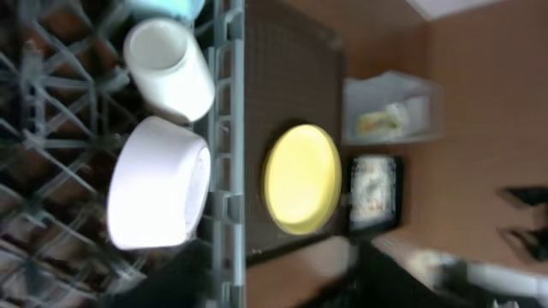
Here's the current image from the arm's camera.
If the robot moves its gripper to the left, does the gripper head away from the white cup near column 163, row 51? Write 1 for yes and 0 for no. 0
What sideways direction in this view does the yellow plate near column 301, row 183 need to be moved for it to be in line with the gripper? left
Would the gripper's fingertips stop short of the yellow plate near column 301, row 183 on a forward move of 500 mm? Write 1 for yes and 0 for no. 0
I need the image direction: is the white cup up or down from the yellow plate near column 301, row 183 in this shot? up
Would the gripper's fingertips be short of the white cup after a 220 mm push forward? Write 1 for yes and 0 for no. 0
